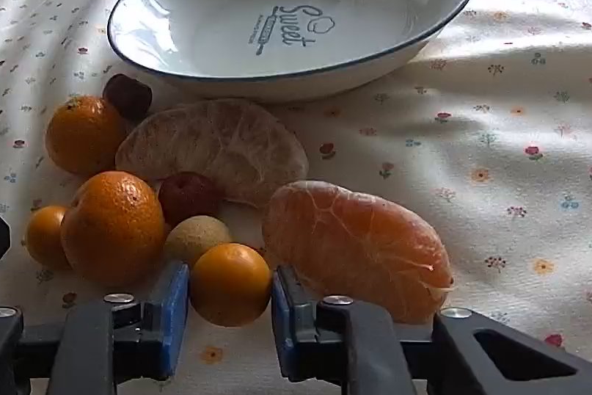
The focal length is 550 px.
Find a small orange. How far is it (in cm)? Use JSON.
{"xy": [85, 131], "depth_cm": 24.9}
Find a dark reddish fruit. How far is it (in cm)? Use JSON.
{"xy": [187, 194], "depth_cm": 21.3}
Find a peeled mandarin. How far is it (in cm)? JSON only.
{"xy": [350, 244], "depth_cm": 17.7}
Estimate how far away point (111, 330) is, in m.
0.086
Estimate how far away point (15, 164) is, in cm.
28.6
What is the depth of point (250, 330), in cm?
18.0
